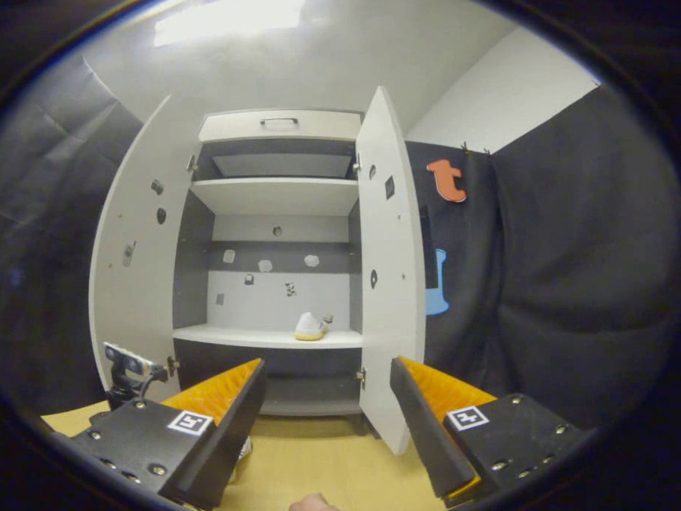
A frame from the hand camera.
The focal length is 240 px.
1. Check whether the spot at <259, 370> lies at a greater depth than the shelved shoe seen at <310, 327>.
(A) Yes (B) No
B
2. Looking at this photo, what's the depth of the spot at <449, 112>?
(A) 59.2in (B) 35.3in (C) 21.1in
A
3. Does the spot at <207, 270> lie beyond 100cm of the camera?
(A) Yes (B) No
B
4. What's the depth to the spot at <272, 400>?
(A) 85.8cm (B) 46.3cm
B
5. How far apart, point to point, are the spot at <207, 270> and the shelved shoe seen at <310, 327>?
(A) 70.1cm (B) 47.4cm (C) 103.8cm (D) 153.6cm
B
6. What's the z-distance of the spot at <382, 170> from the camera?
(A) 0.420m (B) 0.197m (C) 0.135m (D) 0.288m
A
